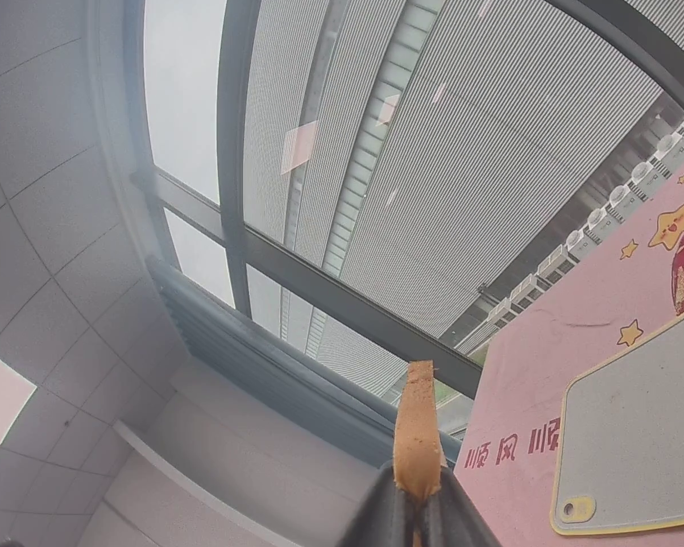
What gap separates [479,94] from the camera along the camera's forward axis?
0.734 metres

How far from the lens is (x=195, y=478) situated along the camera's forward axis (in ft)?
9.326

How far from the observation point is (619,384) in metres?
0.202

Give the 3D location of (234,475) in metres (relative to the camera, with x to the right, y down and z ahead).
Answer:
(-1.326, 2.186, 2.917)

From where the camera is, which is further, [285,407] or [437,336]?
[285,407]

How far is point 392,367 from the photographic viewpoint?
1.814m

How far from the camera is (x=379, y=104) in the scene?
0.909 m

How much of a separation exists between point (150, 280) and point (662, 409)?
9.195 ft

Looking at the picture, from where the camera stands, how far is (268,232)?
160.9 cm

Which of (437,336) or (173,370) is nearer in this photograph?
(437,336)

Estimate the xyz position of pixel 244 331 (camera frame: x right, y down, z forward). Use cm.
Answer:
(-67.7, 38.2, 204.4)

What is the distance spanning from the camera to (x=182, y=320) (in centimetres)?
239.9

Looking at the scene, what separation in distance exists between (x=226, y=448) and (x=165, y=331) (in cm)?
145.6

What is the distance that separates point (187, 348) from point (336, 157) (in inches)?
110.29

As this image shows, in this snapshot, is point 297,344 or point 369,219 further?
point 297,344

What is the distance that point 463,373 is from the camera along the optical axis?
4.560ft

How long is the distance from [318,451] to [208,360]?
1.591m

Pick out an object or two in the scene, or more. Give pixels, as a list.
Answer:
- bread (418,432)
